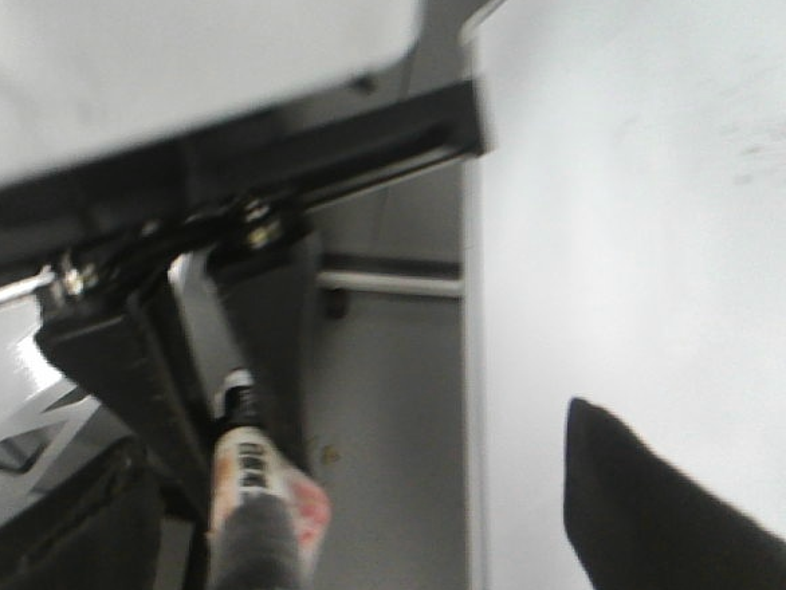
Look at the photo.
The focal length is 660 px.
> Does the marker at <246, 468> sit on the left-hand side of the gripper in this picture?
Yes
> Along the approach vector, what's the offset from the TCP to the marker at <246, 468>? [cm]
2.8
